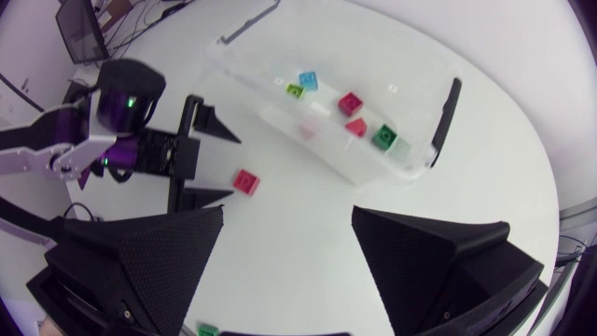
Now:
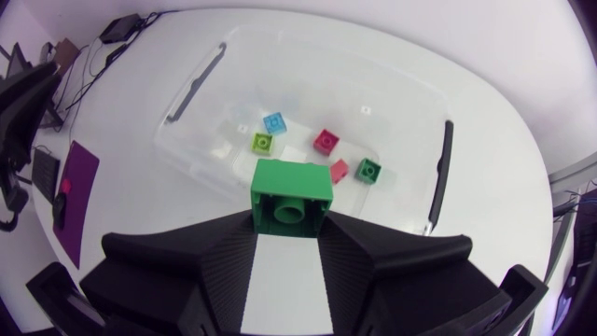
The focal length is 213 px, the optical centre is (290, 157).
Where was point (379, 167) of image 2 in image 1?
[395, 135]
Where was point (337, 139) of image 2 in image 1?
[360, 103]
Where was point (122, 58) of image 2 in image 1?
[179, 13]
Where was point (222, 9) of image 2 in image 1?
out of view
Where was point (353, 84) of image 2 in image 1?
[378, 47]
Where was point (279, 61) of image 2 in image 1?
[320, 21]
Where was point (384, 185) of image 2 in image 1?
[398, 152]
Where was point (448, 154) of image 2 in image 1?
[452, 101]
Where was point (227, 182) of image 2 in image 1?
[258, 80]
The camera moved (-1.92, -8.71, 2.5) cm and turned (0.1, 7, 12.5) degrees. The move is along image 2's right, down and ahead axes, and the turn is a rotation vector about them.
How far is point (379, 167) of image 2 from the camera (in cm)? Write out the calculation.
Same point in image 1: (395, 135)
Lens distortion: too large to triangulate
Depth by eye ≈ 31.7 cm
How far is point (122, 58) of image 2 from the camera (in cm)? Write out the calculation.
Same point in image 1: (179, 13)
Lens distortion: too large to triangulate
Depth by eye ≈ 51.4 cm
